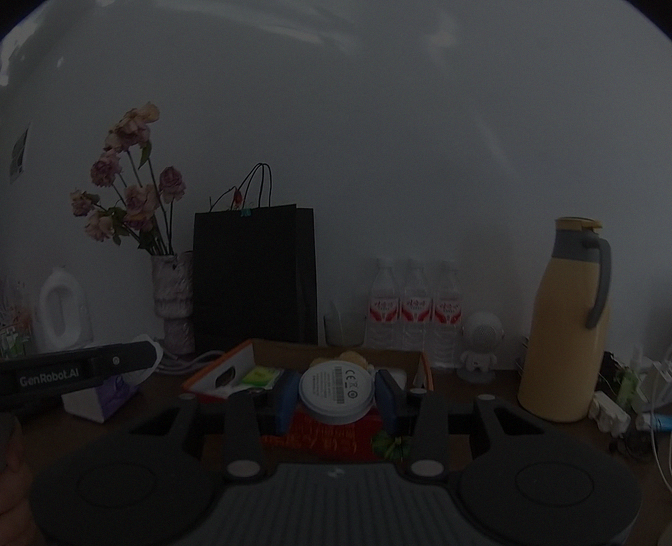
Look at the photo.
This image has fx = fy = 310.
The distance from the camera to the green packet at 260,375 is 0.52 m.
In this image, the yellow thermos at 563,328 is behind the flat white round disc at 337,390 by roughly 0.24 m.
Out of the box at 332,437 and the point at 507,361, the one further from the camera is the point at 507,361.
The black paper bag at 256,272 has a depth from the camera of 0.57 m.
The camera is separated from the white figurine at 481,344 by 0.53 m.
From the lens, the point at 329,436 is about 0.33 m away.
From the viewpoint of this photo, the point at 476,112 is 0.51 m away.
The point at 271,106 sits 0.61 m from the camera.
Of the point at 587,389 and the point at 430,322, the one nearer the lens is the point at 587,389.
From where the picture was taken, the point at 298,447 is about 0.35 m away.
